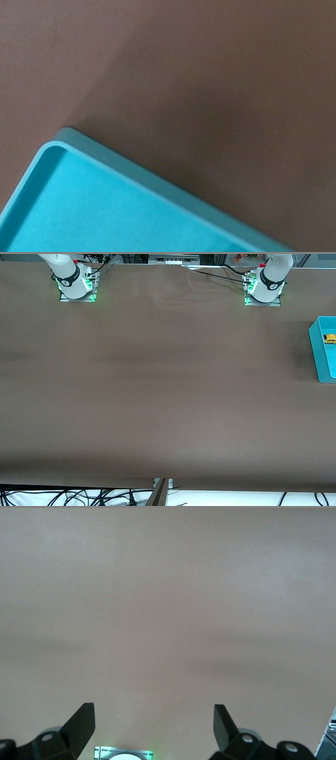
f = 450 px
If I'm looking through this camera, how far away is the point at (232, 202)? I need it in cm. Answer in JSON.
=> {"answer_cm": 47.5}
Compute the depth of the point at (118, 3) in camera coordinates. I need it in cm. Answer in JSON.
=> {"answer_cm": 41.4}
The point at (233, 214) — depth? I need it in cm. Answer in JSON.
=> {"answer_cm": 47.8}
